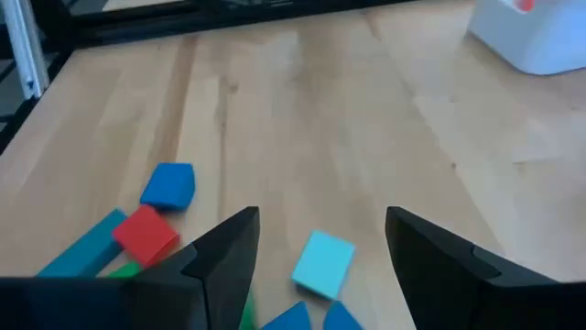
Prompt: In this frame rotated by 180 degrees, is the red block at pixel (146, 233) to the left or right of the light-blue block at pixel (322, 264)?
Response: right

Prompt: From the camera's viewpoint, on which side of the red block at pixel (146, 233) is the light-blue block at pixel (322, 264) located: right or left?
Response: right

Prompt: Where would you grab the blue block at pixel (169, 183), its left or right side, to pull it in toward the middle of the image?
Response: right

